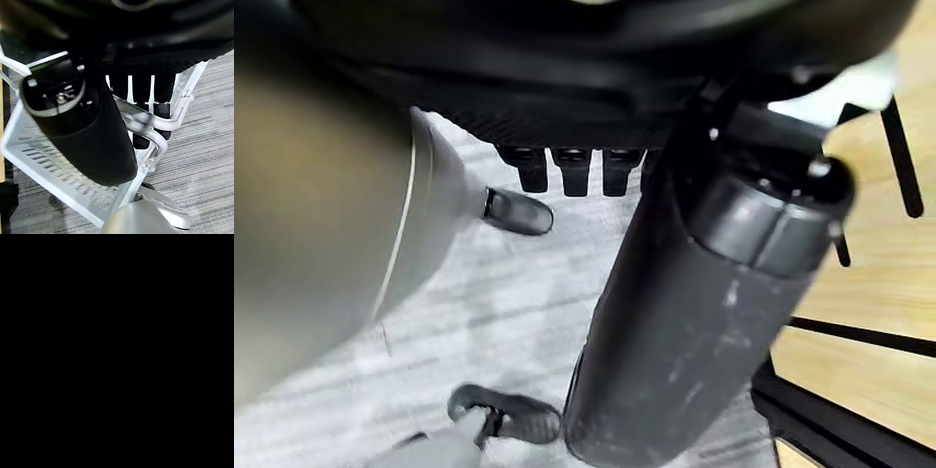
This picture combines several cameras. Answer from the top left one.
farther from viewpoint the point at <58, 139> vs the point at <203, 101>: The point at <203, 101>.
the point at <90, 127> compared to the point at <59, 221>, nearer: The point at <90, 127>.
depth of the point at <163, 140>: 12 cm.
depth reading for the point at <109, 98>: 7 cm.
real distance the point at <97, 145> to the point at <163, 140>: 7 cm.
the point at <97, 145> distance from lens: 7 cm.
